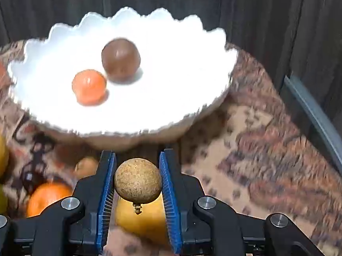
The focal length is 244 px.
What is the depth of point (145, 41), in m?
0.396
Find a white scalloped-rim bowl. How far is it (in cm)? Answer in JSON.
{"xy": [39, 59], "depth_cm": 33.2}
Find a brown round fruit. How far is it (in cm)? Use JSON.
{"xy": [120, 61], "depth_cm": 31.6}
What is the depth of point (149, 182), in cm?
10.2
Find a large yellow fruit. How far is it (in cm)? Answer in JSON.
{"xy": [141, 220], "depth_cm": 16.2}
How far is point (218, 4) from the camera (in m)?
0.752
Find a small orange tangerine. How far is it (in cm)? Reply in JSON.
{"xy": [89, 86], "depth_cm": 28.8}
